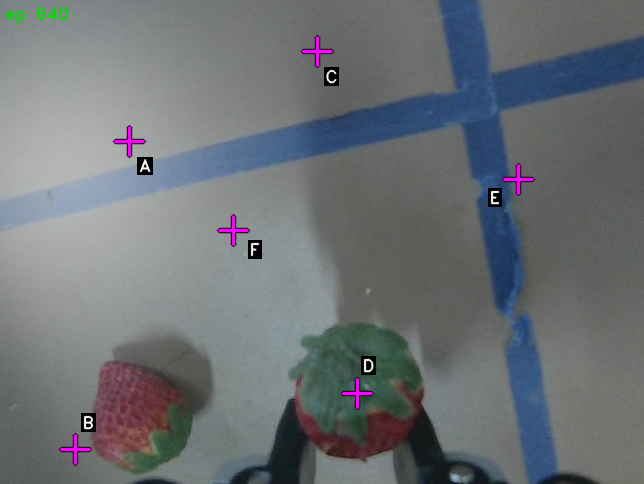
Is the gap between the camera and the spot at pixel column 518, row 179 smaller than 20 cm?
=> Yes.
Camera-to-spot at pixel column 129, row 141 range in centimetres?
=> Approx. 16.7 cm.
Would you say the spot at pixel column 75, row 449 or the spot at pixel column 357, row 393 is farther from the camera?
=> The spot at pixel column 75, row 449.
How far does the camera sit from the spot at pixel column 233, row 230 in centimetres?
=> Approx. 17.0 cm.
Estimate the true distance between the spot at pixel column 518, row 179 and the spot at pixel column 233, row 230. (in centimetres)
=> Approx. 8.4 cm.
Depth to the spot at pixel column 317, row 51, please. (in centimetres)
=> Approx. 14.9 cm.
